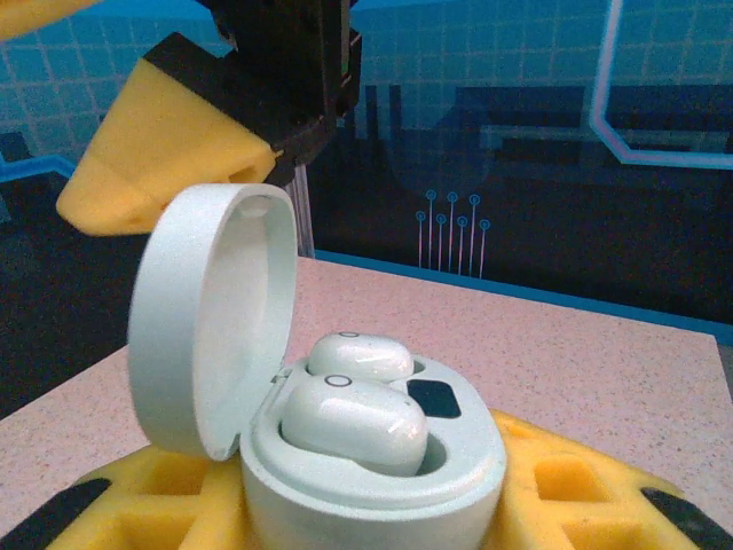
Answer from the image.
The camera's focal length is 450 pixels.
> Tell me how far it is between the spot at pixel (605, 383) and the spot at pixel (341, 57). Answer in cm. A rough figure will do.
Roughly 49 cm.
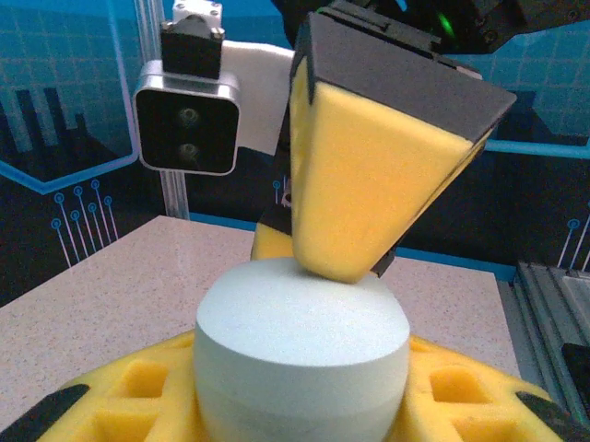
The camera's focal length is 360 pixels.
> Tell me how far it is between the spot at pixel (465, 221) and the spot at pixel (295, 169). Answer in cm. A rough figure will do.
Roughly 64 cm.
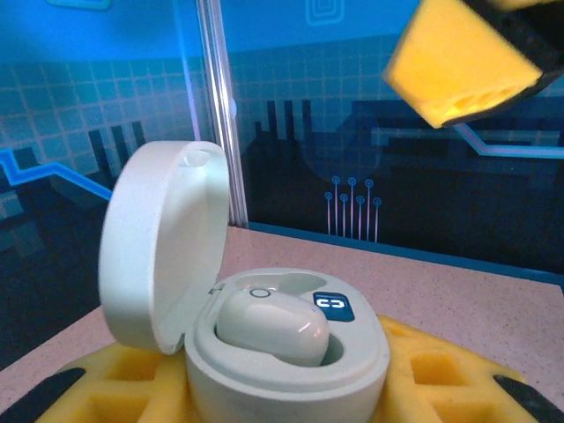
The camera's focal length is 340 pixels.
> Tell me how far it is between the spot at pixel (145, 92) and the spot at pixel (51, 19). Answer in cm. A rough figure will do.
Roughly 18 cm.
